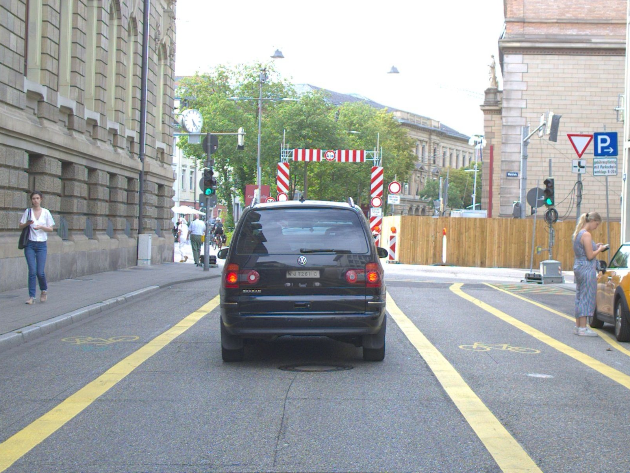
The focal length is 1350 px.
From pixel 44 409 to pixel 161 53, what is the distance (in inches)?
1271

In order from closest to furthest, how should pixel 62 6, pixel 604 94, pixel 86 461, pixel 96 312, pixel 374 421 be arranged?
pixel 86 461 < pixel 374 421 < pixel 96 312 < pixel 62 6 < pixel 604 94

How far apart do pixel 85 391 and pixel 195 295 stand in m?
15.8

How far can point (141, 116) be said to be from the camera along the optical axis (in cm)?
4138

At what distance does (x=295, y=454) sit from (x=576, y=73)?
52117mm

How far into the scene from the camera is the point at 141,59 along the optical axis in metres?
41.3

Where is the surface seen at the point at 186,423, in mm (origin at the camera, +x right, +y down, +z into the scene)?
(-992, 1433, 10427)

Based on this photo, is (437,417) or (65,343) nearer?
(437,417)

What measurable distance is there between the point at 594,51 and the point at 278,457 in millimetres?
52564

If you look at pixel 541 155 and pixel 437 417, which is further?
pixel 541 155

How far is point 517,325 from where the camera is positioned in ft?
70.5

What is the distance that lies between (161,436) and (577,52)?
51.7 m

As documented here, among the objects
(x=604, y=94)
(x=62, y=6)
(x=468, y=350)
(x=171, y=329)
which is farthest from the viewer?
(x=604, y=94)

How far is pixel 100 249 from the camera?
33.3 m

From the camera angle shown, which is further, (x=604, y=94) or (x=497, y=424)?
(x=604, y=94)

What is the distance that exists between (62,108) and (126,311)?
7.40 m

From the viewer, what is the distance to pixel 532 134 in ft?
195

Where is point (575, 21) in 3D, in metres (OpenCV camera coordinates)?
(11.42, -9.33, 59.21)

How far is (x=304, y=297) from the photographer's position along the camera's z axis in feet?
44.3

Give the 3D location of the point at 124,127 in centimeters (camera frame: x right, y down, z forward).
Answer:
(-519, -295, 3666)

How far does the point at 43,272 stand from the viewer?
21.9m

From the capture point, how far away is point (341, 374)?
1370 cm

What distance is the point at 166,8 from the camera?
1695 inches
